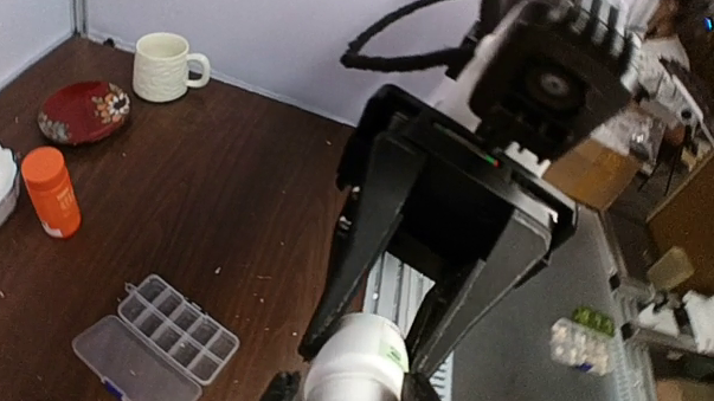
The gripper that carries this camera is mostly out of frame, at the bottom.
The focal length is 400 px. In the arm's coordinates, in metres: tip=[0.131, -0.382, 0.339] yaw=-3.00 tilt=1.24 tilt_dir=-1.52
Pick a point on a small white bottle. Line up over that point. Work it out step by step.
Small white bottle: at (354, 380)
Spot straight below the gripper: (350, 392)
Error right in the image ≈ -0.002 m
Error up in the image ≈ 0.001 m
Image right, in the arm's axes = (cos(yaw), sin(yaw)) = (cos(-3.00), sin(-3.00)) = (-0.990, -0.141)
Image up, in the arm's axes = (-sin(yaw), cos(yaw)) = (0.141, -0.990)
Move = error right × image right + error up × image up = -0.002 × (-0.990, -0.141) + 0.001 × (0.141, -0.990) = (0.002, -0.001) m
Target = tip + move = (0.131, -0.382) + (0.002, -0.001) = (0.133, -0.383) m
Length of the move = √(0.002² + (-0.001)²) = 0.002 m
Lined up to begin with (within 0.02 m)? 0.002 < 0.02, so yes
